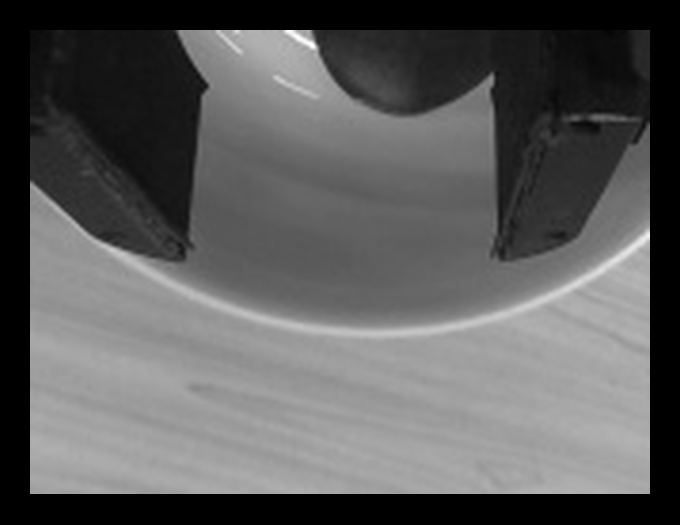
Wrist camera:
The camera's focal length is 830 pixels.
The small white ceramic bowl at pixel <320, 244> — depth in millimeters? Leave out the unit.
153
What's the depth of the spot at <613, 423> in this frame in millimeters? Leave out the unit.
242
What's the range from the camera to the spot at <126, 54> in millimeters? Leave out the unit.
87
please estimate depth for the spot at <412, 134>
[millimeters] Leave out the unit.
169
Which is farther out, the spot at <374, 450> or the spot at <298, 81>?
spot at <374, 450>
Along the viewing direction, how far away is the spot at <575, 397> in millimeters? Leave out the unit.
238
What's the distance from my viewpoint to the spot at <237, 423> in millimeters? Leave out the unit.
256
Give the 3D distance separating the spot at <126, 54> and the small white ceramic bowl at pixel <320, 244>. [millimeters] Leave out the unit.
71
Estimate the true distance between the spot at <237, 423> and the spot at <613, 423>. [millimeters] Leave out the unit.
114
